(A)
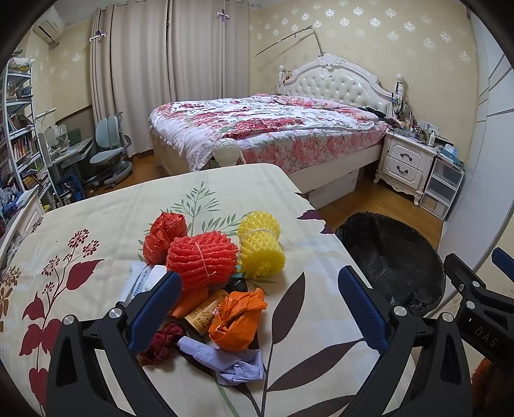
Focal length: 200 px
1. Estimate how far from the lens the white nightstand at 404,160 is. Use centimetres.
Maybe 137.6 cm.
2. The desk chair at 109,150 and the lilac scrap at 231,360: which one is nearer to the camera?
The lilac scrap is nearer the lens.
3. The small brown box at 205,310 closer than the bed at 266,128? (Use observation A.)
Yes
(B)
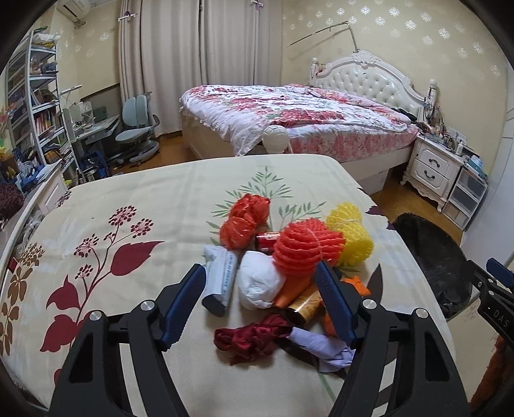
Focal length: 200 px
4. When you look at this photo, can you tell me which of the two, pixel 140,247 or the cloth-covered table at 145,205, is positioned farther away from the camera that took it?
The cloth-covered table at 145,205, by depth.
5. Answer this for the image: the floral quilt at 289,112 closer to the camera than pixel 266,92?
Yes
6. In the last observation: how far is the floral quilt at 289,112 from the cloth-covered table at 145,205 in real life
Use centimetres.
Looks like 70.8 cm.
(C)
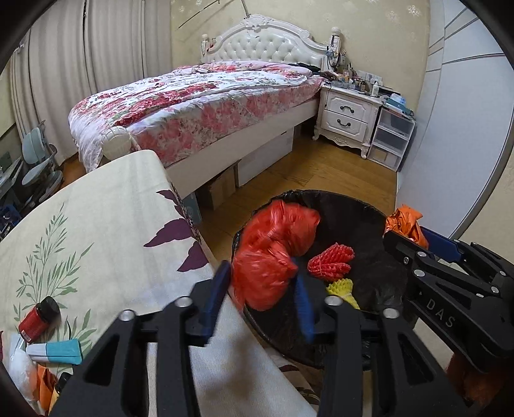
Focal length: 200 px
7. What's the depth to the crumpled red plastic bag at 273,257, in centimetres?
I'd estimate 10.6 cm.
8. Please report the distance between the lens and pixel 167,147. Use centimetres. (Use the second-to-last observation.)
224.8 cm from the camera.
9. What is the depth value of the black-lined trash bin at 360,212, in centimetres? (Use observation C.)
30.6 cm.
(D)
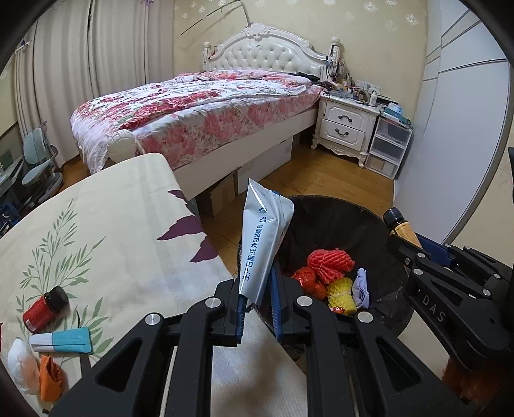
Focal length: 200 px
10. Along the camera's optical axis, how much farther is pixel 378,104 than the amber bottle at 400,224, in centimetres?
It's 119.6 cm farther away.
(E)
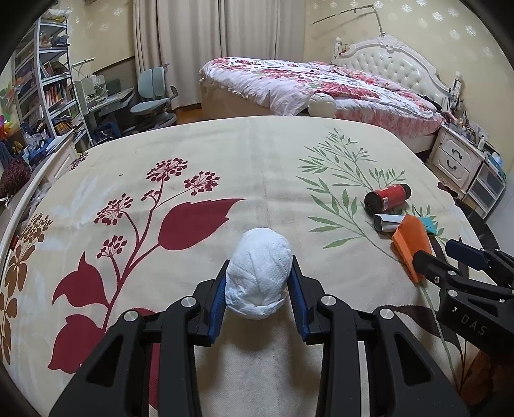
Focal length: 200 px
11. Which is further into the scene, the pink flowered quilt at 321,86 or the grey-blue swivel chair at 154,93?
It would be the grey-blue swivel chair.
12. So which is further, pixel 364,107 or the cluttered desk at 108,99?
Looks like the cluttered desk at 108,99.
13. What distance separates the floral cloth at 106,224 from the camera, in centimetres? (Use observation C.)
Somewhere near 17.4 cm.
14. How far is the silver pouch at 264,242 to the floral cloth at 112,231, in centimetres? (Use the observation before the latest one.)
They're about 18.2 cm apart.
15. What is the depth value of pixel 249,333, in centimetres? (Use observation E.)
It's 10.7 cm away.
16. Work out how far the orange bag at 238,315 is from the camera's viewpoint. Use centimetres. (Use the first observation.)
14.3 cm or so.
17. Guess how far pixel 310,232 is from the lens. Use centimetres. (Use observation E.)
Around 16.1 cm.
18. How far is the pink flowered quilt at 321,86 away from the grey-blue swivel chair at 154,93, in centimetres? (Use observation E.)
Roughly 207.7 cm.
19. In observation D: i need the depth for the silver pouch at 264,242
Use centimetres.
The silver pouch at 264,242 sits about 10.4 cm away.
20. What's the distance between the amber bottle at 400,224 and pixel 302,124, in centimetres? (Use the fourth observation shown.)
Just about 151.5 cm.
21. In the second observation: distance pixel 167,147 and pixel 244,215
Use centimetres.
I'd say 249.5 cm.
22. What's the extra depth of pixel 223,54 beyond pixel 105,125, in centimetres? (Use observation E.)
Looks like 69.0 cm.
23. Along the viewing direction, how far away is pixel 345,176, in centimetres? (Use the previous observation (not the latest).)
I'd estimate 146.0 cm.
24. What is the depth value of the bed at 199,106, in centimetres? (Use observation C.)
I'd estimate 61.8 cm.
